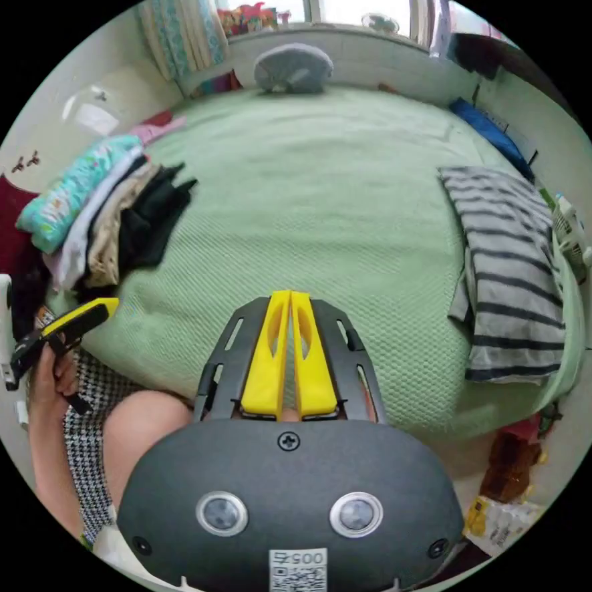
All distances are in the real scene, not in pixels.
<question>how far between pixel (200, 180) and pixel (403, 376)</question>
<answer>Around 487 millimeters, point to point.</answer>
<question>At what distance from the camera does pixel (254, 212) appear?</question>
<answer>About 276 millimeters from the camera.</answer>
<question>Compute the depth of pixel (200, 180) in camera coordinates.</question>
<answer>Close to 322 millimeters.</answer>
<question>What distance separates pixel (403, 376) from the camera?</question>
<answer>Its depth is about 177 millimeters.</answer>
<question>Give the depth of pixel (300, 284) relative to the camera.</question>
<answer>The camera is 228 millimeters from pixel (300, 284).</answer>
